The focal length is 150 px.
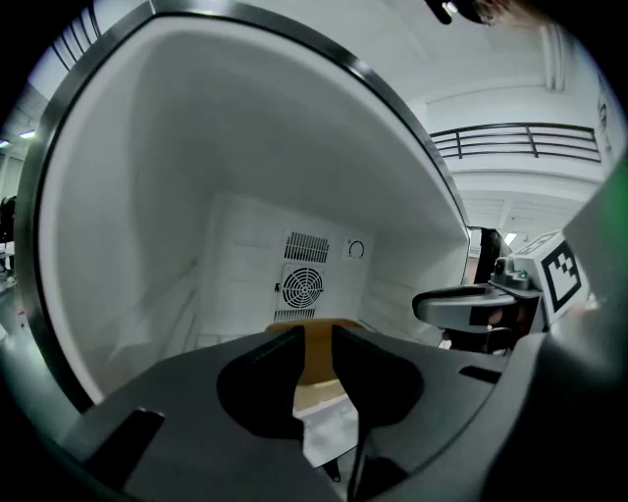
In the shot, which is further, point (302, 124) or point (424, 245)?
point (424, 245)

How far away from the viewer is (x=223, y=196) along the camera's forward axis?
18.4 cm

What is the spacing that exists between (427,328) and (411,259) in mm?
137

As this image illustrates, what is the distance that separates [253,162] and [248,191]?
0.096 meters

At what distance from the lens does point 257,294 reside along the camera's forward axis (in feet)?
0.784

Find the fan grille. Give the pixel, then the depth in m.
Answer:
[300, 288], 0.264 m

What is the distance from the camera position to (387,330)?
286mm

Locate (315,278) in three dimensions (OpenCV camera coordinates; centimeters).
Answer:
(-0.1, 5.0, 27.7)

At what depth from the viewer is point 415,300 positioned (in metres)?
0.155

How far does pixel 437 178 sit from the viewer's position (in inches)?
3.16

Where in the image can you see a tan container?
(317,358)

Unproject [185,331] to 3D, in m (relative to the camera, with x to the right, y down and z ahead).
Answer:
(-0.141, 0.087, 0.119)

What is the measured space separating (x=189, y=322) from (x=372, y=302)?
34.9 cm

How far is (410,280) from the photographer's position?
0.263 metres

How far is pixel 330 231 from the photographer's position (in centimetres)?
29.0

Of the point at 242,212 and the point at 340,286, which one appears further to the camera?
the point at 340,286

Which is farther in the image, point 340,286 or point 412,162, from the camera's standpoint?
point 340,286

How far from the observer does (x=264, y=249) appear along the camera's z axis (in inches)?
9.21

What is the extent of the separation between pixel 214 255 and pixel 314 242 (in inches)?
6.72
